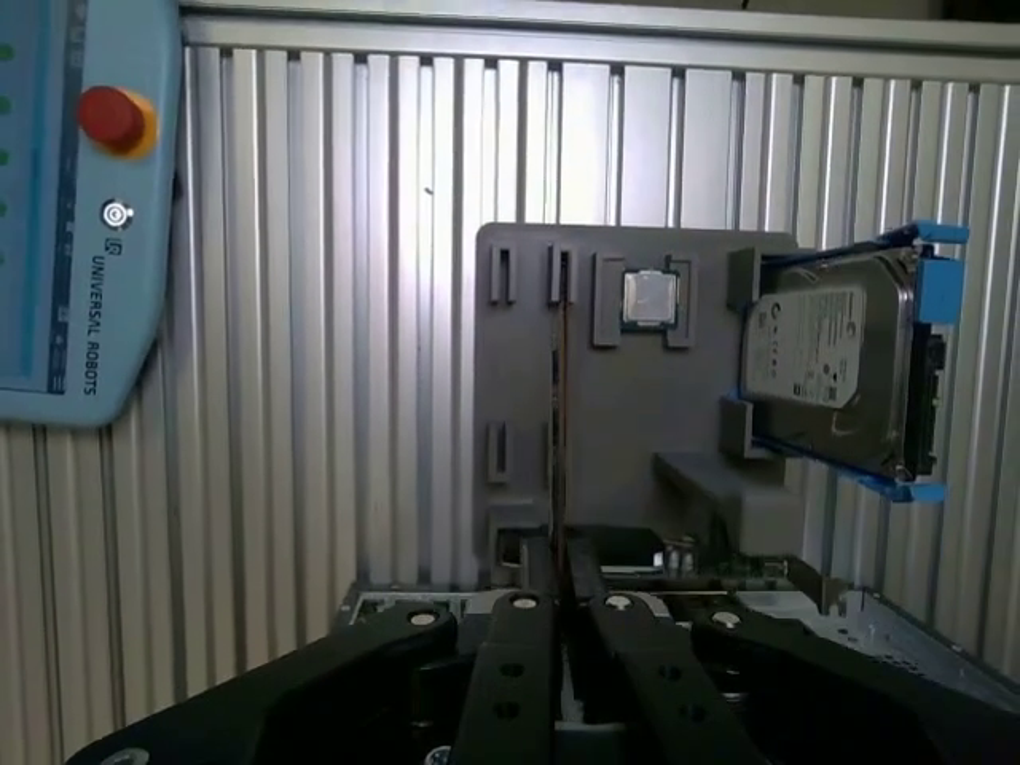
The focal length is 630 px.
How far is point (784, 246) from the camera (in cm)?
40.2
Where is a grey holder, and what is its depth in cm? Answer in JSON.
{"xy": [638, 415], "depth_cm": 40.3}
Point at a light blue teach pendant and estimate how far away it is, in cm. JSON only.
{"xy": [62, 209], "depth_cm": 34.5}
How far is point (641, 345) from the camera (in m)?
0.40
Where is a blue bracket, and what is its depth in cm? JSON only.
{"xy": [939, 292], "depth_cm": 25.3}
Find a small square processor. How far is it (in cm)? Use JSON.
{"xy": [651, 298], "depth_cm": 38.6}
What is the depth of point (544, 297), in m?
0.39
